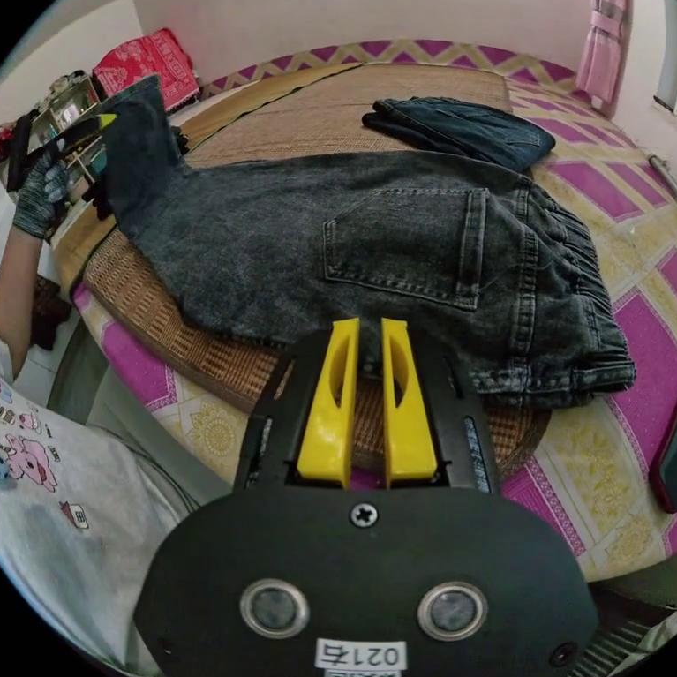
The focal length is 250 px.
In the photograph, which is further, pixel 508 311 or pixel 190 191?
pixel 190 191

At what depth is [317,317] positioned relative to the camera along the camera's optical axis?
0.246 meters

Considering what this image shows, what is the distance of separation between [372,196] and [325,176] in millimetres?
116

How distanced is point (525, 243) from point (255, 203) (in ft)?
1.309

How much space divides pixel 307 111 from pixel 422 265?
78.3 centimetres

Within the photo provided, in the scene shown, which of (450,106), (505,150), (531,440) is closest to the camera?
(531,440)

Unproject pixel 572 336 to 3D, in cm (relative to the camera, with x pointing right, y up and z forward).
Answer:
(19.5, -0.2, 14.7)

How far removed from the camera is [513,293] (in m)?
0.185

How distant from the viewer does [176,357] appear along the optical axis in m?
0.285

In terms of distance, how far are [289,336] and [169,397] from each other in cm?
18.4

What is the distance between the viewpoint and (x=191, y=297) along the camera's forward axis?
0.282m

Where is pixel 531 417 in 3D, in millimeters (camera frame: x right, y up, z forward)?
(166, -73, 168)

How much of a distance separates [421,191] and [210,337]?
328 mm

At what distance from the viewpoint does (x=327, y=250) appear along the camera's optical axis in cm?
27.9

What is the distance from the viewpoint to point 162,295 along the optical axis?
1.115 feet

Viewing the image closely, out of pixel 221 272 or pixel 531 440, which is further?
pixel 221 272

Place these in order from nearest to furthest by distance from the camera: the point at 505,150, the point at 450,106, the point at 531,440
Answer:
1. the point at 531,440
2. the point at 505,150
3. the point at 450,106

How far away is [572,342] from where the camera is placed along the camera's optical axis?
0.147 m

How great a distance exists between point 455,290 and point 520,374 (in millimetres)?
96

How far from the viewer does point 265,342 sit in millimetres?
247

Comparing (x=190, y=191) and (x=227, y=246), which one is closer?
(x=227, y=246)

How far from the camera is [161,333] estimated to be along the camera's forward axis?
1.013 ft

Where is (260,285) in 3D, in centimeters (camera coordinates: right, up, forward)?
(-9.3, 6.1, 28.3)
